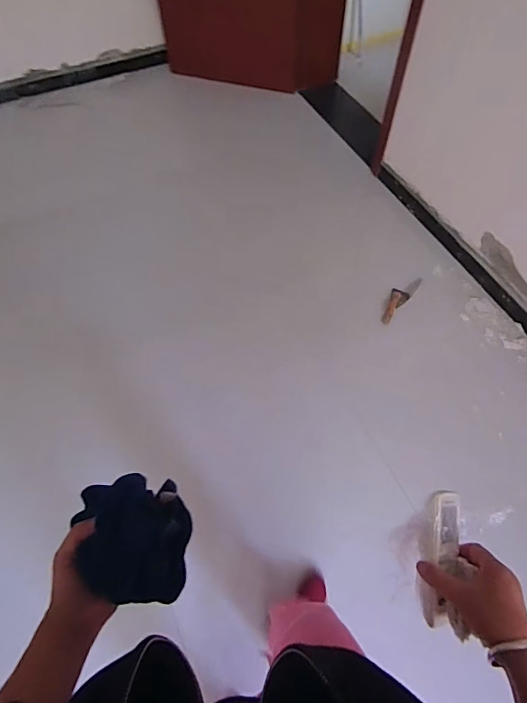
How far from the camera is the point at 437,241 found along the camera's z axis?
207.9 centimetres

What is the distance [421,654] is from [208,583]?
2.005 ft

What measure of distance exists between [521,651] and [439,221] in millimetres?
1921

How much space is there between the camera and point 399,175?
2109mm

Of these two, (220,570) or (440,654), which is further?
(220,570)

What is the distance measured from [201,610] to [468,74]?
2117 mm

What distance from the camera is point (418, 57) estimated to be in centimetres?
177.4

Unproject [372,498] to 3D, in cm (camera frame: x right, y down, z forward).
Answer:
(38.3, 51.7, 150.5)

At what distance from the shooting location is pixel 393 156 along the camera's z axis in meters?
2.106

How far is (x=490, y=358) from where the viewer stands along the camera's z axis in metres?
1.668

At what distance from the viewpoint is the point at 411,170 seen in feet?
6.717

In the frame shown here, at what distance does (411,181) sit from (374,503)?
4.942ft

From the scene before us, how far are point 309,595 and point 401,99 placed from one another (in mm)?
2022

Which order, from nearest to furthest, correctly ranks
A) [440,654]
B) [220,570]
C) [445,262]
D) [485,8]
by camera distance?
[440,654] → [220,570] → [485,8] → [445,262]

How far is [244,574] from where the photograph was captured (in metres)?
1.285

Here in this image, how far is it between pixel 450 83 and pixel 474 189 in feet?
1.404

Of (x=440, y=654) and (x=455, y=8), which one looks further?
(x=455, y=8)

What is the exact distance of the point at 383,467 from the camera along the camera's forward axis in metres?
1.538

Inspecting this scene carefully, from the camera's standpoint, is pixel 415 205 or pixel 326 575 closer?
pixel 326 575

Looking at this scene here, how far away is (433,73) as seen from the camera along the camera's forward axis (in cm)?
176.4

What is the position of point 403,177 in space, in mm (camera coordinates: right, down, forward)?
(685, -851, 2095)

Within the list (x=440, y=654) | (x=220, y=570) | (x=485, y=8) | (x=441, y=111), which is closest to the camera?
(x=440, y=654)

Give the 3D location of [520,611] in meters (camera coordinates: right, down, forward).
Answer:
(0.270, 0.273, 0.449)
